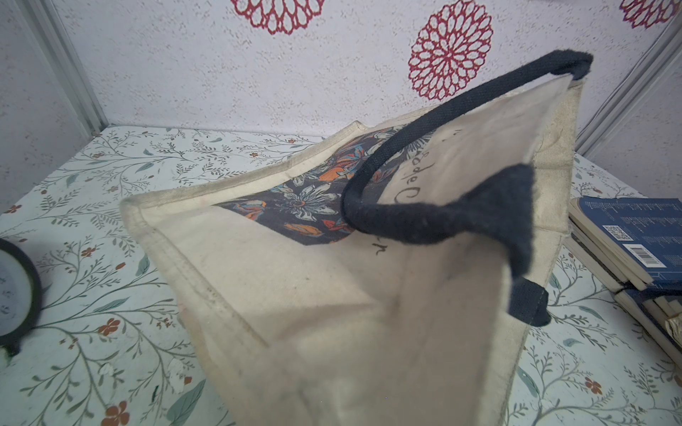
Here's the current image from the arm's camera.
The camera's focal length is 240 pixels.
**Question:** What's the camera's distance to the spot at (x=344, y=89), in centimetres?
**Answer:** I'd estimate 51.7 cm.

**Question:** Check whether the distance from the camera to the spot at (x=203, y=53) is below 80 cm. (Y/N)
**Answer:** Y.

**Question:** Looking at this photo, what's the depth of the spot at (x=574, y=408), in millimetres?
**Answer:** I'd estimate 219 mm.

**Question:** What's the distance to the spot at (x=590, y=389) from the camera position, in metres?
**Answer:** 0.231 m from the camera.

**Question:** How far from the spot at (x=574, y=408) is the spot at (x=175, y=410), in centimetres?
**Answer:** That's roughly 34.9 cm.

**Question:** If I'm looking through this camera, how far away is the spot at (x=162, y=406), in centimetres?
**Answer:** Close to 19.0 cm.

